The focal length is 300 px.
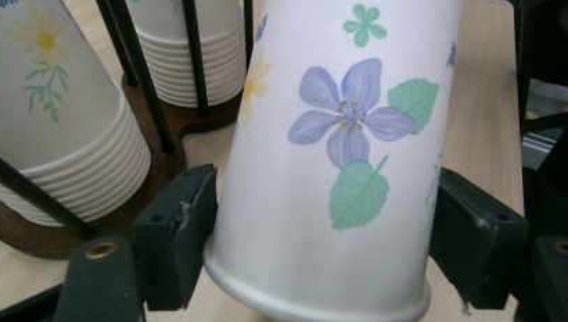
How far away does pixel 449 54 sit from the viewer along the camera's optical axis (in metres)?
0.06

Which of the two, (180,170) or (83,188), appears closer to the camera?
(83,188)

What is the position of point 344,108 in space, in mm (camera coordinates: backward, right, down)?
(-55, 11, -10)

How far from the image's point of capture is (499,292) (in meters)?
0.06

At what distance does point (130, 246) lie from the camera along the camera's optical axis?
0.202 ft

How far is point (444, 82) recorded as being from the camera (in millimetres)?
60

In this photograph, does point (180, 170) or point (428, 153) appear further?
point (180, 170)

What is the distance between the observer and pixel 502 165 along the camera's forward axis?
0.22 meters

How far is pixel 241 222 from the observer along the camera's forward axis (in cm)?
6.2

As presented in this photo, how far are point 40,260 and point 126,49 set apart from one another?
116mm

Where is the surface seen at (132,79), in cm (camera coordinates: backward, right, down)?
(-21.9, -11.1, -5.9)

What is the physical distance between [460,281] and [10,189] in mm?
147

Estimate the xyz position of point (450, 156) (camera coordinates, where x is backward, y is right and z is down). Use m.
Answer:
(-0.223, 0.125, -0.004)

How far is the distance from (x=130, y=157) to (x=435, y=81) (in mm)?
148

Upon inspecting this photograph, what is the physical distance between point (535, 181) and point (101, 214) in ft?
1.16

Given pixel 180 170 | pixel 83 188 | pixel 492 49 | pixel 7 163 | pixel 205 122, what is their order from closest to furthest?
1. pixel 7 163
2. pixel 83 188
3. pixel 180 170
4. pixel 205 122
5. pixel 492 49

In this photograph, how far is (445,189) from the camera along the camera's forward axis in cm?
7.1

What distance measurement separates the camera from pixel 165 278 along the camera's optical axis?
0.209 ft

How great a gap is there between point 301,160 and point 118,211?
142mm

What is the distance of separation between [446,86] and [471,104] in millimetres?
246

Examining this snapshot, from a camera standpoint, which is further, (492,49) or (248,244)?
(492,49)

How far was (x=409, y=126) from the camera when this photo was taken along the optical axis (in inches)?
2.21

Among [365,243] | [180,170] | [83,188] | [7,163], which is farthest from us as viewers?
[180,170]
